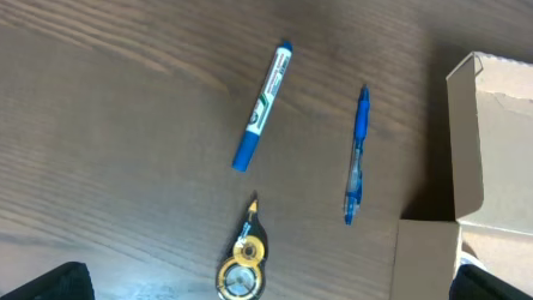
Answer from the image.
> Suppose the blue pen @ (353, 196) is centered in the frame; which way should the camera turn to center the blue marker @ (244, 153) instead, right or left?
left
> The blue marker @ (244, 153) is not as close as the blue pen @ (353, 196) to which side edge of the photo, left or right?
right
